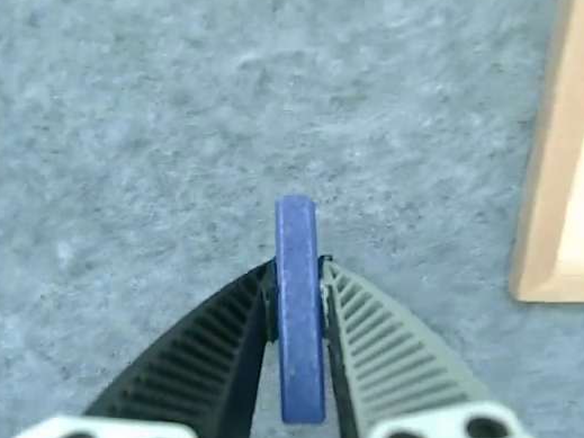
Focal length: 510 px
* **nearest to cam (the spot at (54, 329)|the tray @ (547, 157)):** tray @ (547, 157)
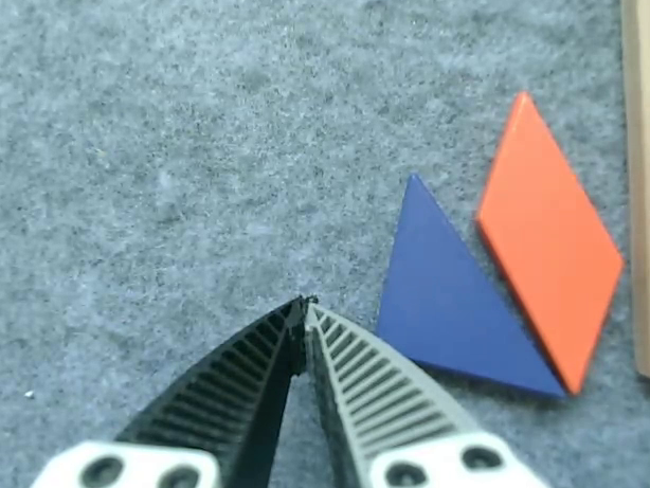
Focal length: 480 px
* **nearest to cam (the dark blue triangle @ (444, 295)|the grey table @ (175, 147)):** dark blue triangle
